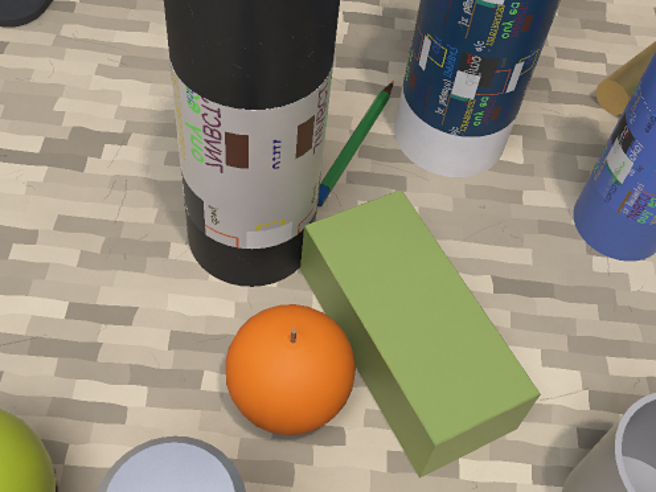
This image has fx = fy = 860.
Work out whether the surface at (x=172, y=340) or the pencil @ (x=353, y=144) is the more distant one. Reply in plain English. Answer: The pencil @ (x=353, y=144) is further.
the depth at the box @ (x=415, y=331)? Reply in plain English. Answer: The box @ (x=415, y=331) sits about 441 millimeters away.
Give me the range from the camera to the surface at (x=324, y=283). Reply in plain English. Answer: Roughly 477 millimeters.
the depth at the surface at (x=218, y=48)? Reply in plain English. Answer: That's 352 millimeters.
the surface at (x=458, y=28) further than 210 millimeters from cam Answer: Yes
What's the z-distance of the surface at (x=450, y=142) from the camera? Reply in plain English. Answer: Looks like 534 millimeters.
